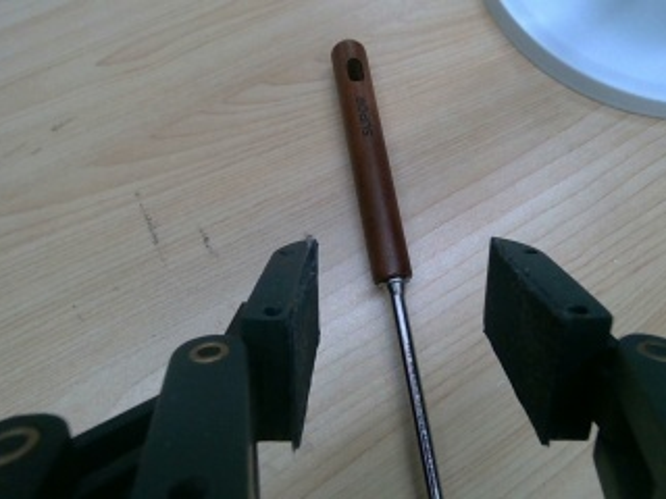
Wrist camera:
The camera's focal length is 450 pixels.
Of the two, the surface at (338, 306) and the surface at (92, 67), the farther is the surface at (92, 67).
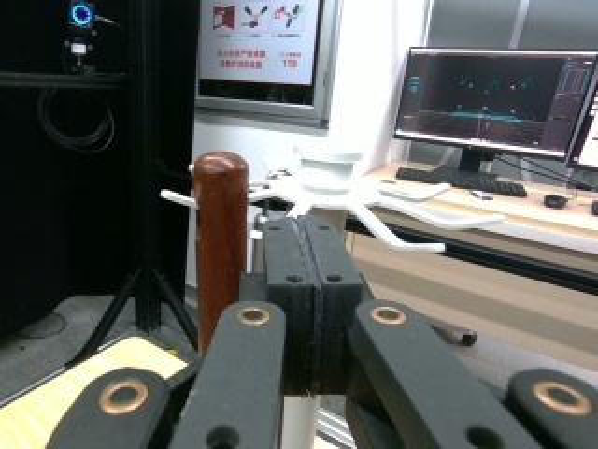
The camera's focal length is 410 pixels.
Of the two, the surface at (27, 403) and the surface at (223, 212), the farther is the surface at (27, 403).
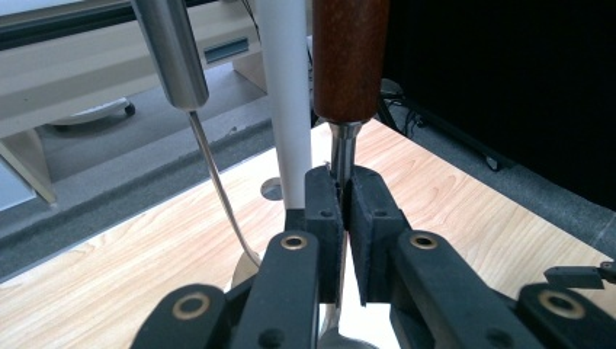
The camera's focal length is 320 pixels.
Of the two, the surface at (458, 25) and the surface at (159, 34), the farther is the surface at (458, 25).
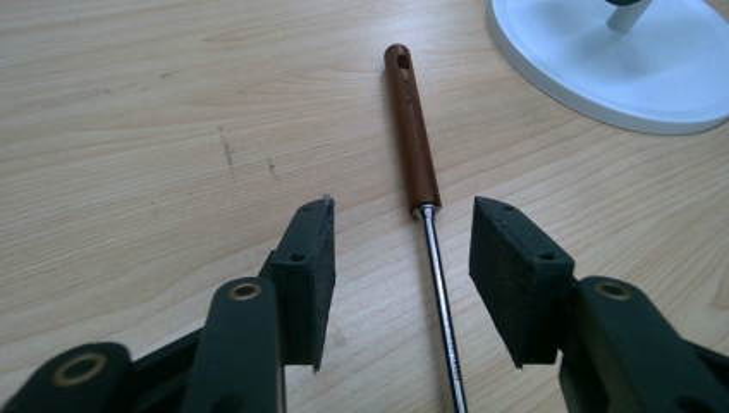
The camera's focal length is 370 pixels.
Of the two, the surface at (16, 152) and the surface at (607, 119), the farther is the surface at (607, 119).
